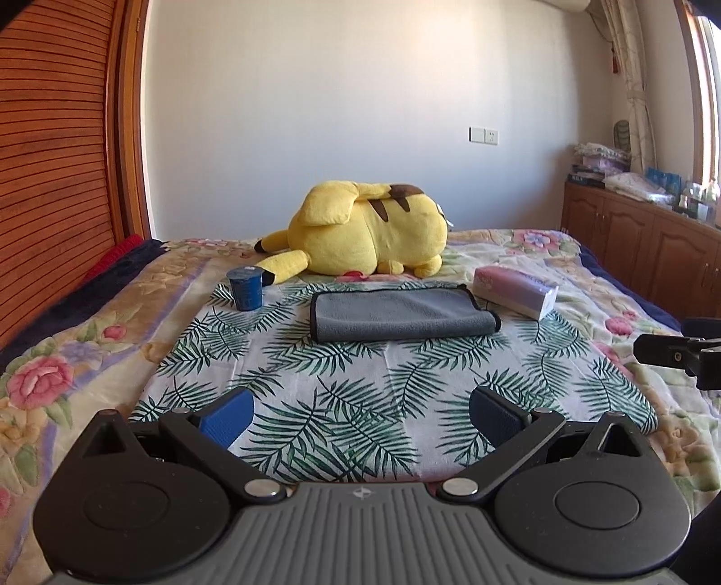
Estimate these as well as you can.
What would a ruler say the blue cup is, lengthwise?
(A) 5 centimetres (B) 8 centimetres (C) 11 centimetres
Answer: (B)
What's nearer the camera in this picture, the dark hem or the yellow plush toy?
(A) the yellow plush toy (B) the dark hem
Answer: (B)
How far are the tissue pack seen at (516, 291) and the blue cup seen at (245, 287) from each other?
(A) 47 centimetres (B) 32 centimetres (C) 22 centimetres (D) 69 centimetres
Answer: (A)
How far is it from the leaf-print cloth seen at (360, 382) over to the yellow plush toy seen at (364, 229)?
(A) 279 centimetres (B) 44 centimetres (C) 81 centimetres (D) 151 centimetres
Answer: (B)
